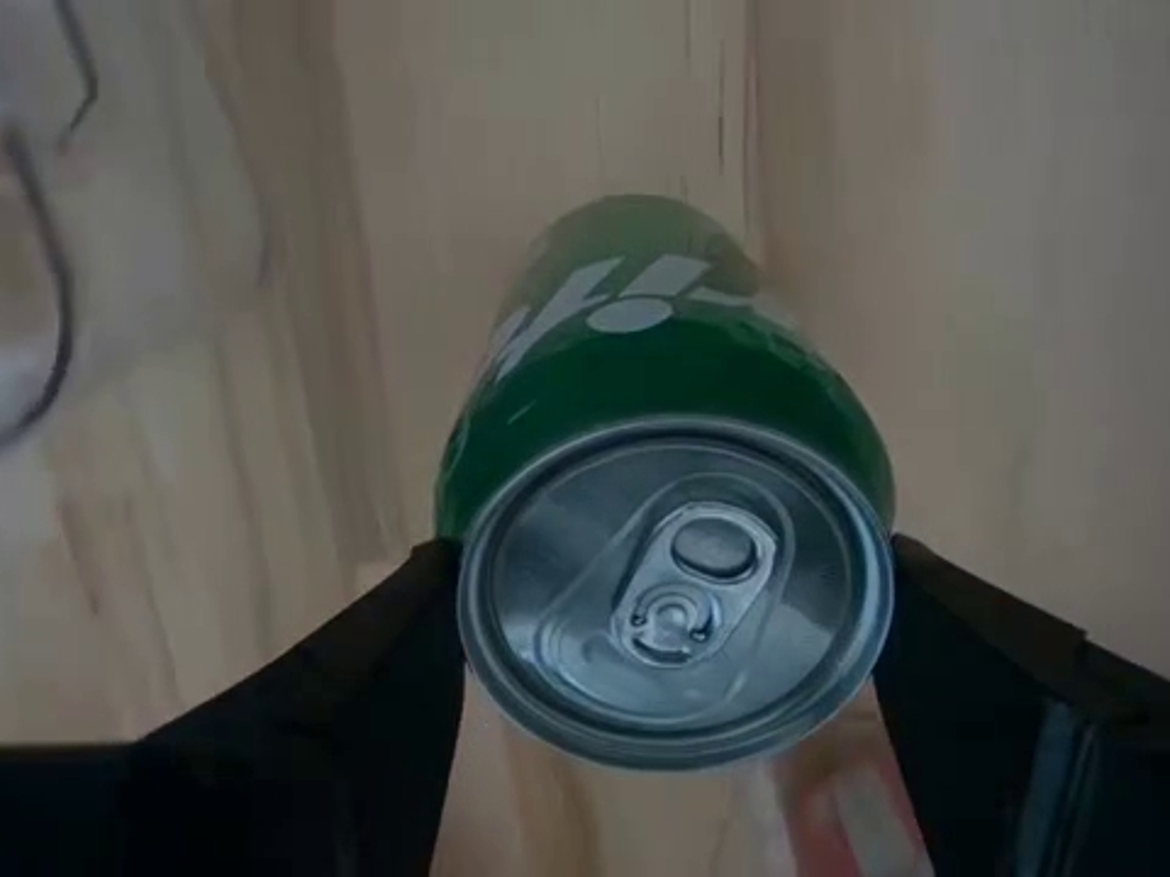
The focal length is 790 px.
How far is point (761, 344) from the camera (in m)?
0.096
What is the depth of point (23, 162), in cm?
22.4
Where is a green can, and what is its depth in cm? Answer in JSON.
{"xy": [666, 490], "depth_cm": 9.0}
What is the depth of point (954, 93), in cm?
20.4
